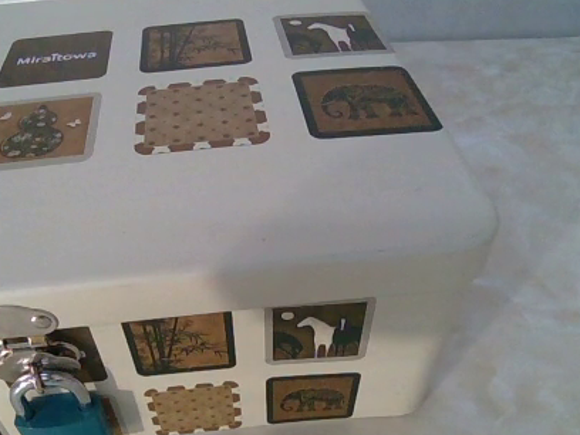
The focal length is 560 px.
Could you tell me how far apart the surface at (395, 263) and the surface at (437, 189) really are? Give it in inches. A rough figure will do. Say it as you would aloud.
one inch
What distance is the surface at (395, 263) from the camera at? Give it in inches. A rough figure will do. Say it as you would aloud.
five inches
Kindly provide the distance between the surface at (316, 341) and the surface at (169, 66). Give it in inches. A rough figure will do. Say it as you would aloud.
four inches
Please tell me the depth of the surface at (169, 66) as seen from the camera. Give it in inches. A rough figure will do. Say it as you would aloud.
eight inches
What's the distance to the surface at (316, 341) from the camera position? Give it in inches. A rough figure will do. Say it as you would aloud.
six inches
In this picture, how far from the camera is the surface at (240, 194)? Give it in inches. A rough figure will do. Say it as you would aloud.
six inches
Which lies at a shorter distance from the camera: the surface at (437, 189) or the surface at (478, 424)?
the surface at (437, 189)
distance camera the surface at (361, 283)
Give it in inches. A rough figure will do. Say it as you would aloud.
five inches
